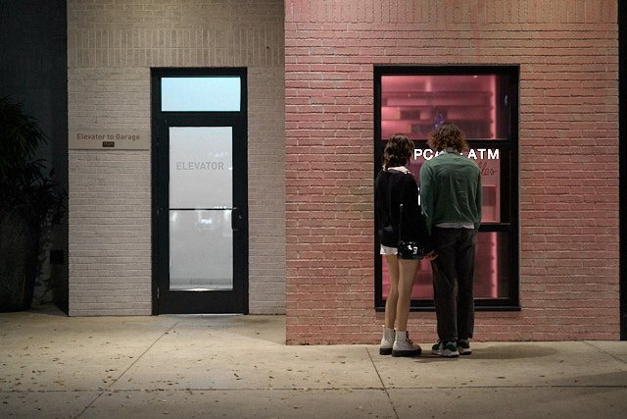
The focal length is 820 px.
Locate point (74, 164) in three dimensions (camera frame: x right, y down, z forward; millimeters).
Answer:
(-2964, -560, 10227)

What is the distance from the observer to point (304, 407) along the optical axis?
5.55 metres

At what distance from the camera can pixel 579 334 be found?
26.4 ft

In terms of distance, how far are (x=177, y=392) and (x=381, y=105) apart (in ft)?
11.7

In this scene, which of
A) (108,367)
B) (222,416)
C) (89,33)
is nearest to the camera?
(222,416)

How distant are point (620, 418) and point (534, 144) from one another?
11.1 feet

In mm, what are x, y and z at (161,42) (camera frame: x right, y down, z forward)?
(-1887, -2063, 10195)

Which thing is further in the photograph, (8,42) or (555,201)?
(8,42)

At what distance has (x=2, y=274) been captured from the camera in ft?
34.6

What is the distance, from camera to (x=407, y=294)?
286 inches

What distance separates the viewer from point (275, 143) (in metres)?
10.2

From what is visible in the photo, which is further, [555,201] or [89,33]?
[89,33]

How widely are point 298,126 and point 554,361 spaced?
10.5 feet

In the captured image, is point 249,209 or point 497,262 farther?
point 249,209

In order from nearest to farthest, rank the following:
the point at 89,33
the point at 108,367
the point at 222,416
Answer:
1. the point at 222,416
2. the point at 108,367
3. the point at 89,33

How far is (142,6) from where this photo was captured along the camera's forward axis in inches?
401

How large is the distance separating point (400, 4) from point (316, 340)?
3.34 m

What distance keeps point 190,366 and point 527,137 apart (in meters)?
3.86

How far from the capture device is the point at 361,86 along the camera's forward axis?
7.96m

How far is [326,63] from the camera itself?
26.1ft

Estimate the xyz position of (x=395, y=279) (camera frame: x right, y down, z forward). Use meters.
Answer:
(0.73, 0.62, 7.36)

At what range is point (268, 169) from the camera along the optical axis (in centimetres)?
1026

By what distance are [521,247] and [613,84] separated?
182 centimetres
